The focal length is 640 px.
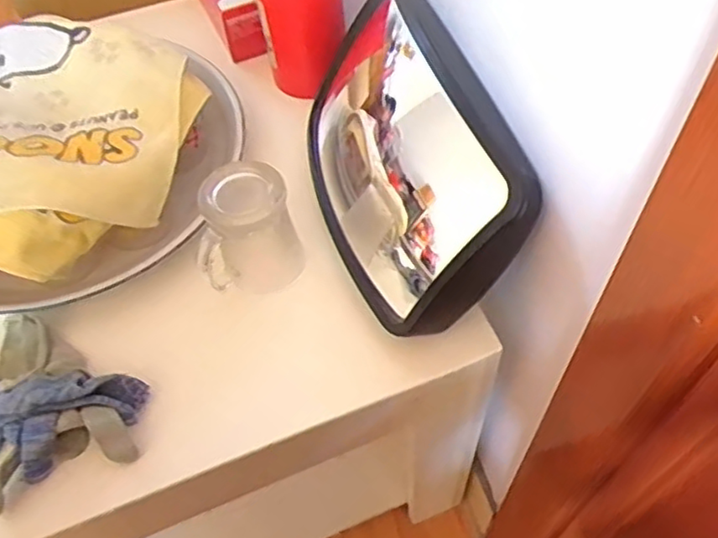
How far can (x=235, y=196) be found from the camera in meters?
0.518

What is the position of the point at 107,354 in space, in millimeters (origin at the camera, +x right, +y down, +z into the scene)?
(-205, 70, 537)

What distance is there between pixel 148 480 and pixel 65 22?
1.483 feet

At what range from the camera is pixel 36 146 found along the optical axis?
545 millimetres

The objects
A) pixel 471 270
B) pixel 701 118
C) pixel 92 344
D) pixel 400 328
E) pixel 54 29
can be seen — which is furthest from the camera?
pixel 54 29

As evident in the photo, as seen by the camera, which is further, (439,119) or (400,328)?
(439,119)

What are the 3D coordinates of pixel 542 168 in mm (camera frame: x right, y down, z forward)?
(254, -138, 874)

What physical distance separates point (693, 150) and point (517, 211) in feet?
0.519

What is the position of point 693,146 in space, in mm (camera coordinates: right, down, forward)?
(130, -48, 243)

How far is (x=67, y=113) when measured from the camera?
610mm

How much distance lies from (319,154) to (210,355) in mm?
208

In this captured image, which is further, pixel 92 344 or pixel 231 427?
pixel 92 344

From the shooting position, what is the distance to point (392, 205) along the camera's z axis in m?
0.544

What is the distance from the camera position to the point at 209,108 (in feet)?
2.008

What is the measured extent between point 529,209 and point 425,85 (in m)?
0.221

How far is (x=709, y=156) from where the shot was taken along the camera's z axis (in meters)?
0.234

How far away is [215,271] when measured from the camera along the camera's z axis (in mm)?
514

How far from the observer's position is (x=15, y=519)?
0.453 meters

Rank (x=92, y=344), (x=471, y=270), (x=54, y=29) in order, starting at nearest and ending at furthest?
(x=471, y=270), (x=92, y=344), (x=54, y=29)

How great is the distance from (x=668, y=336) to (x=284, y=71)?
500 millimetres

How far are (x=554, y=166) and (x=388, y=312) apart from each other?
498 mm

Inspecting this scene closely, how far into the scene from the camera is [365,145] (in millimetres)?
573

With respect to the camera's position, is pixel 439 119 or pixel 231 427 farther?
pixel 439 119
